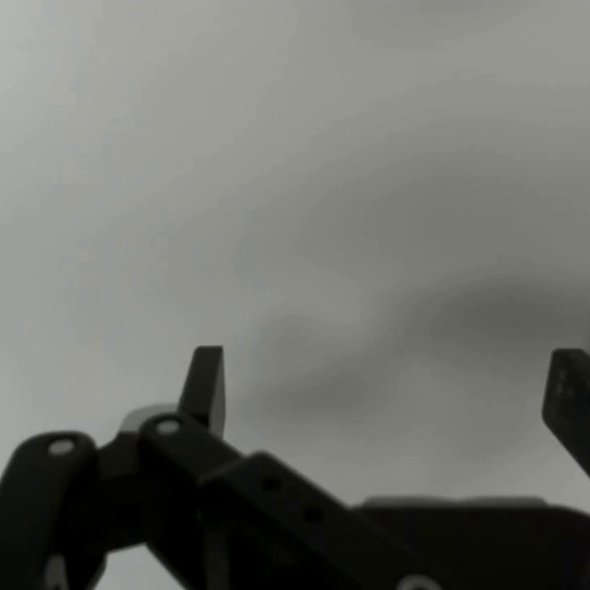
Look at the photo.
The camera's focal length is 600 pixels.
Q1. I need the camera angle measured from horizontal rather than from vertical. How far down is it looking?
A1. 67 degrees.

